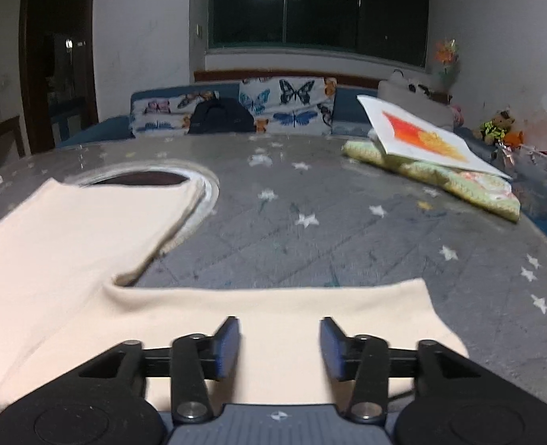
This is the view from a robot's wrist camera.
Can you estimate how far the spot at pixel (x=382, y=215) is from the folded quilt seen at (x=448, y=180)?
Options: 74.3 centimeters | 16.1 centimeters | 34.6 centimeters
16.1 centimeters
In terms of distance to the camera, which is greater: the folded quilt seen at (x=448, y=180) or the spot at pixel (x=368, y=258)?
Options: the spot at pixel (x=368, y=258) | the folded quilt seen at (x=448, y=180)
the folded quilt seen at (x=448, y=180)
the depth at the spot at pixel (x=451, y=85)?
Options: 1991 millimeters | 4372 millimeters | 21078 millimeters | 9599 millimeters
1991 millimeters
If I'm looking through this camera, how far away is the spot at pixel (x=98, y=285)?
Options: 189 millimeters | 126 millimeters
189 millimeters
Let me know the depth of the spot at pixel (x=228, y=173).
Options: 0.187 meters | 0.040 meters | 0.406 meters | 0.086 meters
0.406 meters
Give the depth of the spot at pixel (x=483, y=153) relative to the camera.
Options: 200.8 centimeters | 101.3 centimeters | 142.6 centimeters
142.6 centimeters
